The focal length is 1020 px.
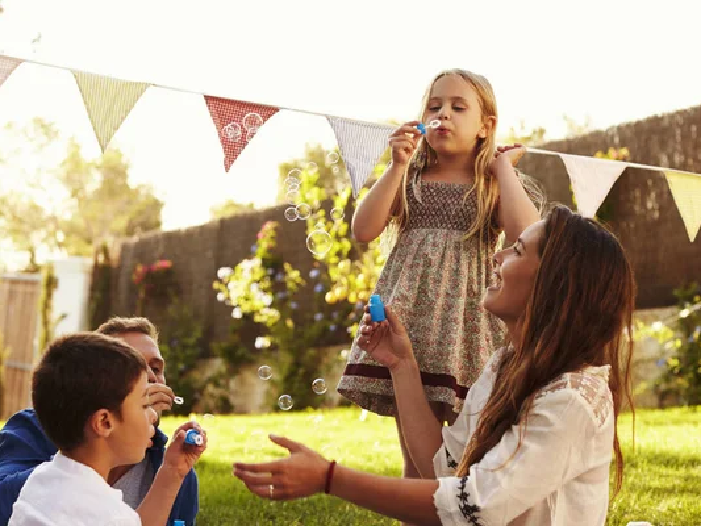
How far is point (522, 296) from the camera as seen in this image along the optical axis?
7.44ft

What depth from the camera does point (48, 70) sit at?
3.81m

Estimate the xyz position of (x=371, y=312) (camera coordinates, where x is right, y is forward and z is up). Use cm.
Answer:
(5, 258, -12)

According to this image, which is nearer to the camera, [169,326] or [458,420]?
[458,420]

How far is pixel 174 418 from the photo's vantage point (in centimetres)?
915

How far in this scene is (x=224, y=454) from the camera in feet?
19.3

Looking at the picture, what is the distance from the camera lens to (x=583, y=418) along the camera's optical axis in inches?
78.4

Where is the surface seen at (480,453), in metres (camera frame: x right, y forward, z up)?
(0.27, 2.11, -0.39)

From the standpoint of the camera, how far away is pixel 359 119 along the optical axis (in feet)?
12.5

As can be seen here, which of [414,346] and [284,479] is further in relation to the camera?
[414,346]

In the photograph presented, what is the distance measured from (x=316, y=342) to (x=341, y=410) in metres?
1.95

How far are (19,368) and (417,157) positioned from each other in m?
12.8

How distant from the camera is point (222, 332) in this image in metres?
12.1

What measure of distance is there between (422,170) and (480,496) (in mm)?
1513

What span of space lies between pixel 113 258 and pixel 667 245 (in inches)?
346

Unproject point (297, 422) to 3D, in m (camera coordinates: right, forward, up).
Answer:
(-0.39, 7.54, -1.18)

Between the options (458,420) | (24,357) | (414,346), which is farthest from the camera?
(24,357)

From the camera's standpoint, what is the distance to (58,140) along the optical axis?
29.2 metres

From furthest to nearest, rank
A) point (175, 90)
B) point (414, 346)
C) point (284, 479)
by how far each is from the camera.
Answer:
point (175, 90) > point (414, 346) > point (284, 479)

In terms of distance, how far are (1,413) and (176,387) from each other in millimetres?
3521

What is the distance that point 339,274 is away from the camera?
950 centimetres

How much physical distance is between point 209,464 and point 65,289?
966 cm
